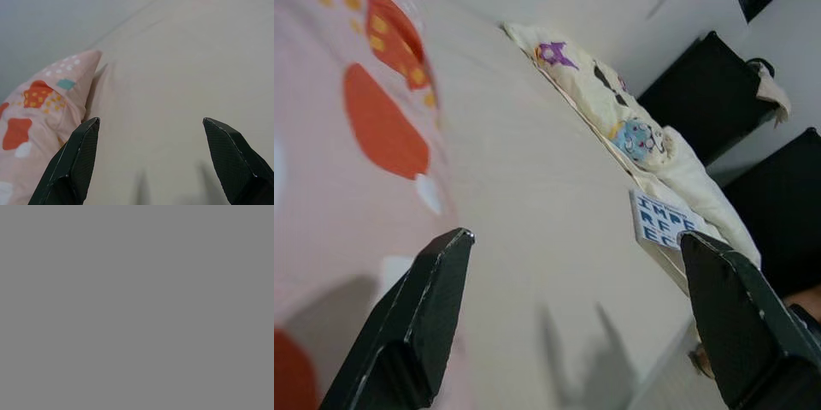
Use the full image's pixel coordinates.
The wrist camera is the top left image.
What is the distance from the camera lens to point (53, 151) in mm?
300

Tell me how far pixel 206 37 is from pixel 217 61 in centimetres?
8.8

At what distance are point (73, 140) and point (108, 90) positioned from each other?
35.5 cm

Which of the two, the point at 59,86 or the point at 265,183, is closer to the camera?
the point at 265,183

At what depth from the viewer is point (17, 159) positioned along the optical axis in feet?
0.879

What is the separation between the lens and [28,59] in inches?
34.18

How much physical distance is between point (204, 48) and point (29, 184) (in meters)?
0.377

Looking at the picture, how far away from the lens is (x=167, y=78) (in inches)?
13.10

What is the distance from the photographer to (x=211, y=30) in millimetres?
357

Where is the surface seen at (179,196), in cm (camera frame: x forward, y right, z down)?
(19.3, 4.8, 10.9)

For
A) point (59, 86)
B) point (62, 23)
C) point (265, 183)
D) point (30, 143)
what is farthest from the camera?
point (62, 23)

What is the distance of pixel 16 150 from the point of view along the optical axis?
0.278m

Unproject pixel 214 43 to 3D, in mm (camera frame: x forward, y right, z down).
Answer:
(325, 149, -111)

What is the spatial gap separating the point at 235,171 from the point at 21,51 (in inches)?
40.83

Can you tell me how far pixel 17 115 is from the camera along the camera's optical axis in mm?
324

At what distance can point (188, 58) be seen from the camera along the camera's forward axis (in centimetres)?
33.5

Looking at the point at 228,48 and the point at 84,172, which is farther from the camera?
the point at 228,48

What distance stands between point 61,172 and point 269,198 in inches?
3.11

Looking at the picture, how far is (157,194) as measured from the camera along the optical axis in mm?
210

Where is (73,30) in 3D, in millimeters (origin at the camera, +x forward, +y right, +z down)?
(848, -321, -351)

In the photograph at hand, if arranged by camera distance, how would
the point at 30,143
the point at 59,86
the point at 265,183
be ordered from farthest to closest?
the point at 59,86, the point at 30,143, the point at 265,183

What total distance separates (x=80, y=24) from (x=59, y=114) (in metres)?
0.654

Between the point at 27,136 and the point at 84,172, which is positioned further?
the point at 27,136
